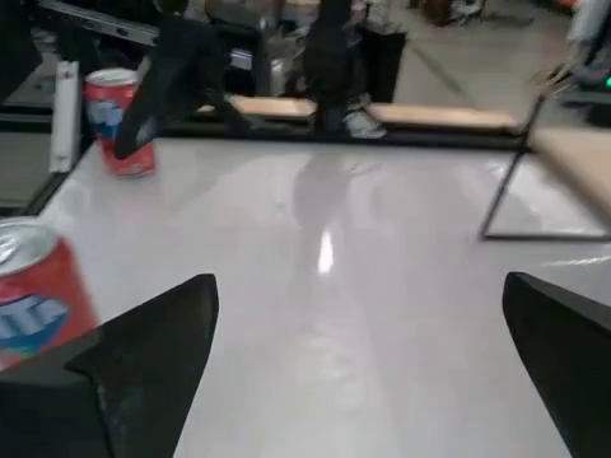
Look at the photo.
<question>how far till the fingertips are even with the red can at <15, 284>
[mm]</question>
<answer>The red can at <15, 284> is 111mm ahead.</answer>
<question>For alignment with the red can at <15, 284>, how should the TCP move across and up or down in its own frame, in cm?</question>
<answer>Go 18.6cm to the left and 5.8cm down.</answer>
